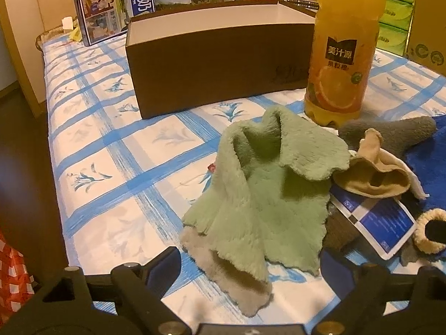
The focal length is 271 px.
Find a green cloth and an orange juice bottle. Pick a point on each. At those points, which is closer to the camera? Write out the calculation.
Green cloth: pixel (270, 188), depth ≈ 25.2 cm
Orange juice bottle: pixel (342, 50), depth ≈ 28.6 cm
Comparison: 25.2 < 28.6
Closer to the camera: green cloth
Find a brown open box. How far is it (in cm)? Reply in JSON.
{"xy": [219, 64], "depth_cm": 35.8}
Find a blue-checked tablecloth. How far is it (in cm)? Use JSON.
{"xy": [114, 158], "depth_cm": 31.8}
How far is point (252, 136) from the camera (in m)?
0.244
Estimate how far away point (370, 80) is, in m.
0.481
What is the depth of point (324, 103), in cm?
34.9
